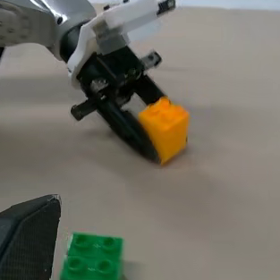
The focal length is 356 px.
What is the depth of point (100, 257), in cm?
18.9
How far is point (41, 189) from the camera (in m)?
0.279
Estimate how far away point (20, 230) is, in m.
0.072
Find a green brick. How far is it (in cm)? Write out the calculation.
Position in the image: (91, 273)
Edges: (61, 271), (121, 277)
Size in the image = √((121 - 61)² + (277 - 271)²) = 60 px
True size ≈ 3.1 cm
Depth = focal length · true size / size in the image = 356 · 3.1 / 60 = 18.4 cm
